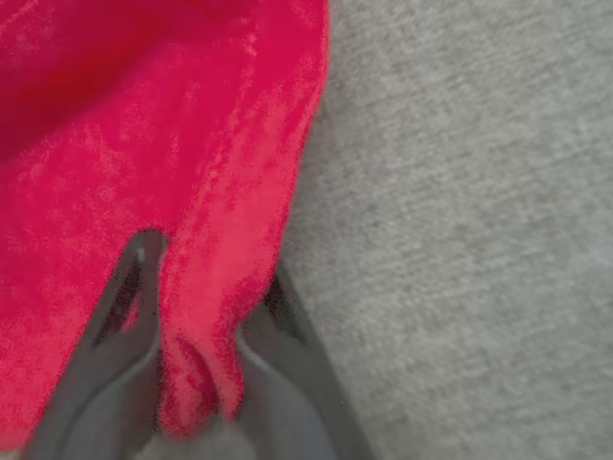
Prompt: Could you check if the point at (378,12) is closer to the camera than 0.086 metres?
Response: no

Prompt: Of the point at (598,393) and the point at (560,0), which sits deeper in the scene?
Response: the point at (560,0)

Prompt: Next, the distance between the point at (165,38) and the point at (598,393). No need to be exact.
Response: 0.08 metres

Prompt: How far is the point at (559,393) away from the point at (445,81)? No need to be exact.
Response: 0.05 metres

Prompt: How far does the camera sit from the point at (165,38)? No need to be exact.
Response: 0.10 metres

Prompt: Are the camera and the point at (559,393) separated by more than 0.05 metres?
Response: yes

